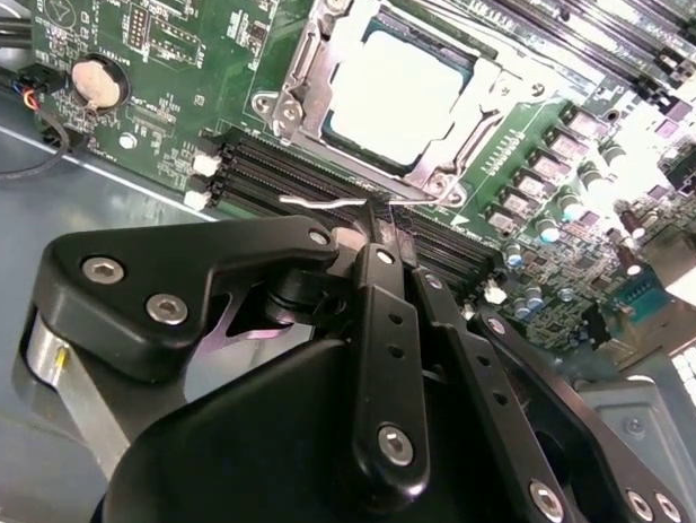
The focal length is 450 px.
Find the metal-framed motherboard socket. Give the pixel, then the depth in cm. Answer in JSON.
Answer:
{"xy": [290, 111], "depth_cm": 18.1}

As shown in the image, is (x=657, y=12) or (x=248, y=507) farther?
(x=657, y=12)

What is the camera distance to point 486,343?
0.101 metres

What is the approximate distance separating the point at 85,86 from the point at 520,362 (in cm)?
19.6

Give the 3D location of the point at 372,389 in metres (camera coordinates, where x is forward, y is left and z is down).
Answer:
(0.070, -0.004, 0.020)

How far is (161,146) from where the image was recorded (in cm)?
20.6

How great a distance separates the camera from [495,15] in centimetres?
15.3

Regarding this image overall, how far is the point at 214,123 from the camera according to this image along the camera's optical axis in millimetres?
195

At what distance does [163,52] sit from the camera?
17.8 centimetres

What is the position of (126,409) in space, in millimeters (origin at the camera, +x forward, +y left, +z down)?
(66, 33, 22)

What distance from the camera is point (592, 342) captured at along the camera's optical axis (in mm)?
226

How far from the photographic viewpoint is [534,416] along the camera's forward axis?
0.328 ft

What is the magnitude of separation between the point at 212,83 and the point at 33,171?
0.084 meters

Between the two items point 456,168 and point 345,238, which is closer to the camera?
point 345,238

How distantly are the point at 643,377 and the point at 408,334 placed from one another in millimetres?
181

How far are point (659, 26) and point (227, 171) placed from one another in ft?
0.561

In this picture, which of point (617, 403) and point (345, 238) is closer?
point (345, 238)

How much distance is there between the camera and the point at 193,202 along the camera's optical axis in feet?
0.664

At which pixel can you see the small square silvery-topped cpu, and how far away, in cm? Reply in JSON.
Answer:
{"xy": [399, 95], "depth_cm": 17.0}
